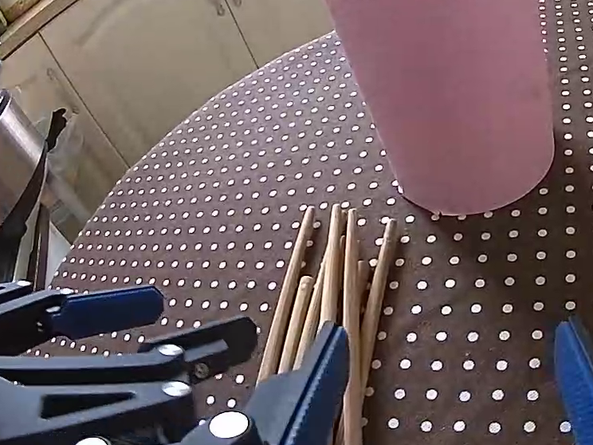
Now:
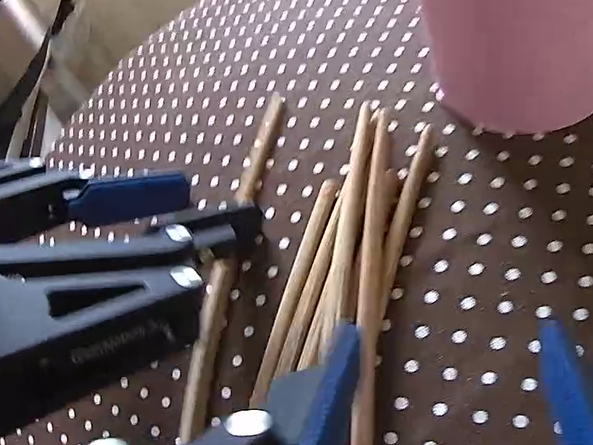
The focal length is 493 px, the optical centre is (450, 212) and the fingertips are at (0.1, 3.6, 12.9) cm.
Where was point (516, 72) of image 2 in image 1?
[461, 162]
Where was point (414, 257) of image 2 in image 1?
[388, 332]
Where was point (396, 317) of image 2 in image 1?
[377, 384]
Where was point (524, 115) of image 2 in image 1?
[472, 198]
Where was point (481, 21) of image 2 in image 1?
[420, 124]
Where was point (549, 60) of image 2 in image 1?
[485, 147]
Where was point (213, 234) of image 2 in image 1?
[206, 349]
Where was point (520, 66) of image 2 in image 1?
[460, 157]
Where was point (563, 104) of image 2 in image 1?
[507, 183]
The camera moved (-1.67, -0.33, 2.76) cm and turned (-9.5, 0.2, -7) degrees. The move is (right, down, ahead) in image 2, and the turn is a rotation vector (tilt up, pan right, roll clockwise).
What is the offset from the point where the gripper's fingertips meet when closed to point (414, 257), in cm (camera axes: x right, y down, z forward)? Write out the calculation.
Same point in image 1: (388, 332)
Lens distortion: small
Corrected for the turn = (388, 332) rotated by (9.5, -0.2, 7) degrees = (379, 240)
Parallax in x = 379 - 414 = -35 px
Pixels from centre = 379 - 450 = -71 px
Depth = (focal length * move right - pixels from centre * move ahead) / parallax = (493 * (-1.67) - (-71) * 2.76) / (-35) = (-823.31 - (-195.96)) / (-35) = -627.35 / (-35) = 17.9 cm
Right of the camera = (x - centre x) * depth / focal length = (414 - 450) * 17.9 / 493 = -1.3 cm
Down from the camera = (y - centre y) * depth / focal length = (257 - 212) * 17.9 / 493 = 1.6 cm
From the fingertips = (right, down, depth) - fingertips = (-1.3, 1.6, 17.9) - (0.1, 3.6, 12.9) = (-1.4, -2.0, 5.0) cm
Is that point where the fingertips would close? no
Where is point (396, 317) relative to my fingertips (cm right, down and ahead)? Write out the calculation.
Same point in image 1: (377, 384)
Lens distortion: too large to triangulate
Depth by eye ~ 16.3 cm
Right of the camera = (x - centre x) * depth / focal length = (396 - 450) * 16.3 / 493 = -1.8 cm
Down from the camera = (y - centre y) * depth / focal length = (317 - 212) * 16.3 / 493 = 3.5 cm
From the fingertips = (right, down, depth) - fingertips = (-1.8, 3.5, 16.3) - (0.1, 3.6, 12.9) = (-1.9, -0.1, 3.4) cm
Is that point where the fingertips would close? no
